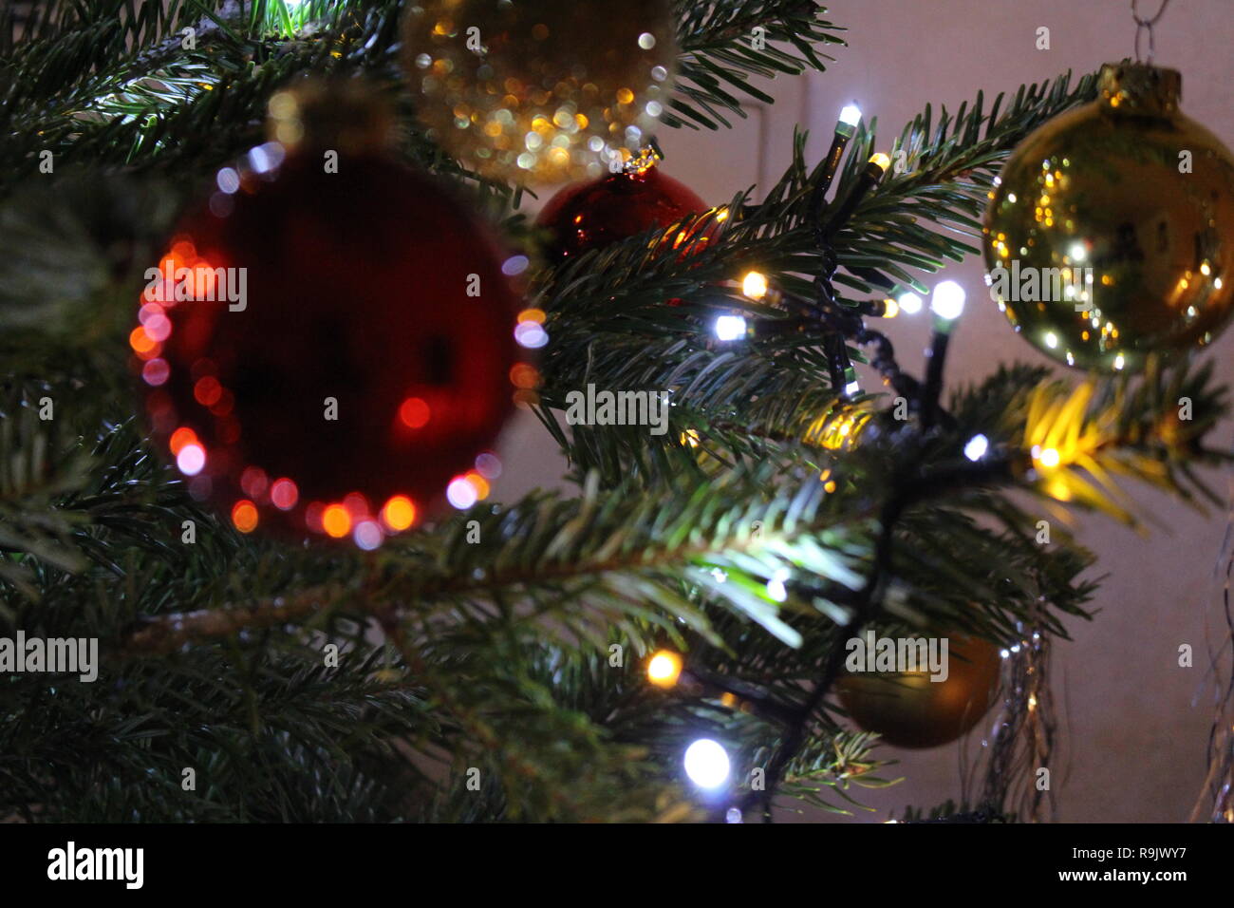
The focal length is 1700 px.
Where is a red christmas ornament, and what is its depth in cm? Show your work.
Location: (327, 344)
Endpoints: (287, 99), (364, 547)
Size in the image = sqrt((364 - 287)^2 + (547 - 99)^2) = 455 px
Actual size ≈ 7.1 cm
Distance from the camera = focal length * actual size / size in the image = 1700 * 7.1 / 455 = 26.5 cm
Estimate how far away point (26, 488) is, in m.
0.260
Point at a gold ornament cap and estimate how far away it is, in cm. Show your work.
Location: (331, 118)
Endpoints: (270, 113), (393, 122)
Size in the image = sqrt((393 - 270)^2 + (122 - 113)^2) = 123 px
Actual size ≈ 2.0 cm
Distance from the camera = focal length * actual size / size in the image = 1700 * 2.0 / 123 = 27.6 cm
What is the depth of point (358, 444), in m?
0.265
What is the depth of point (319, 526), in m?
0.270
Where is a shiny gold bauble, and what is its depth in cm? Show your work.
Location: (925, 697)
Endpoints: (850, 717), (998, 677)
Size in the image = sqrt((998 - 850)^2 + (717 - 677)^2) = 153 px
Actual size ≈ 5.4 cm
Distance from the camera = focal length * actual size / size in the image = 1700 * 5.4 / 153 = 60.0 cm
